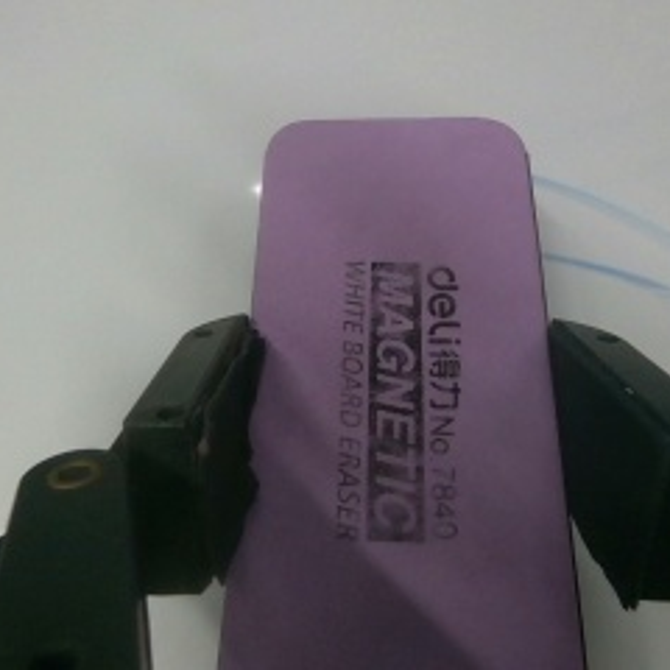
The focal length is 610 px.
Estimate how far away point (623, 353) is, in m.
0.080
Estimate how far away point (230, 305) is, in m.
0.136
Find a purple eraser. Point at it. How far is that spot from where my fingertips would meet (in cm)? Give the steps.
Where the fingertips would meet: at (384, 370), depth ≈ 11.2 cm
Purple eraser: at (400, 568), depth ≈ 7.6 cm
Forward = object depth − fingertip depth = 7.6 − 11.2 = -3.6 cm
Right of the fingertips ≈ -0.1 cm
Down from the fingertips ≈ 2.3 cm
Distance = √(forward² + right² + down²) = √((-3.6)² + (-0.1)² + 2.3²) = 4.3 cm
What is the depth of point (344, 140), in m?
0.102
